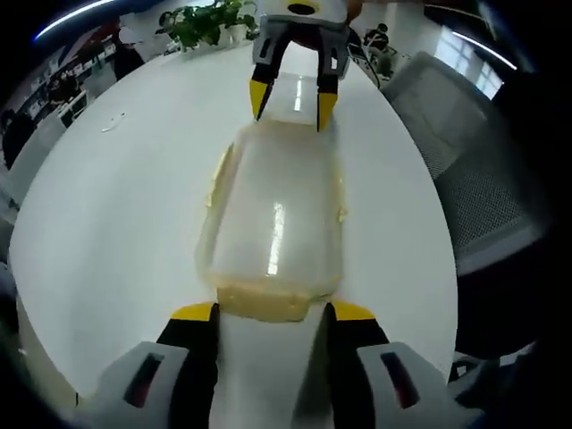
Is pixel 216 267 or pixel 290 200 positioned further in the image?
pixel 290 200

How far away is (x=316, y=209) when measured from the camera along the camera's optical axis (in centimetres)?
16.2

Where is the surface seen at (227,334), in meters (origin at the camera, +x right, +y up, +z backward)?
(-0.038, -0.084, -0.111)

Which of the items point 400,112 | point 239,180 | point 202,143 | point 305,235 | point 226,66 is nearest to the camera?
point 305,235

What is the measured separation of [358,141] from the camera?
0.706 ft

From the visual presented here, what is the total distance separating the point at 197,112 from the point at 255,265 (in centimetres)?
25.1

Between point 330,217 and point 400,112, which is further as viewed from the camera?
point 400,112

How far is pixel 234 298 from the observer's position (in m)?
0.123

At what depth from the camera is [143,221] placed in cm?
15.1

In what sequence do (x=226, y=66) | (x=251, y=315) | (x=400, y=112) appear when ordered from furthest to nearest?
(x=226, y=66) → (x=400, y=112) → (x=251, y=315)

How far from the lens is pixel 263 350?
0.351 feet

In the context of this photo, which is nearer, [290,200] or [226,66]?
[290,200]

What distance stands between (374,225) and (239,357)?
15.6 cm

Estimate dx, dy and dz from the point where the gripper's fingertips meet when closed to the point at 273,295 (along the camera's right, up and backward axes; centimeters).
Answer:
(-0.3, -0.6, -0.2)

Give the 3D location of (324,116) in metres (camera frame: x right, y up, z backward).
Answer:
(0.048, 0.108, -0.183)

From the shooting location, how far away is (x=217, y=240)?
0.478 ft

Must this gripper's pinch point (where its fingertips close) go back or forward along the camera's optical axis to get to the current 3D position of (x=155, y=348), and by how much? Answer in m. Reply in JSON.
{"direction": "back", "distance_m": 0.077}

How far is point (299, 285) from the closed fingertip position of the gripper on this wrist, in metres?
0.017

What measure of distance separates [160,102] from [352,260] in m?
0.431

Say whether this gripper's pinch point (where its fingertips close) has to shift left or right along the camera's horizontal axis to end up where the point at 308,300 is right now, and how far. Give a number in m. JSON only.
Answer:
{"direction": "right", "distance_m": 0.022}

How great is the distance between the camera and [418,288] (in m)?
0.128

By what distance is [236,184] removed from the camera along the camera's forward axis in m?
0.173

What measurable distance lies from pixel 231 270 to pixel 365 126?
0.846 ft

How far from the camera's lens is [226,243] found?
0.476 feet

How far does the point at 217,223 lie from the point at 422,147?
341 millimetres

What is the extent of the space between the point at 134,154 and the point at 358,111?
354 millimetres

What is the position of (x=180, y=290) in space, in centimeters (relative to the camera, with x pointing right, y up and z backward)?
(-7.9, -5.8, -12.4)
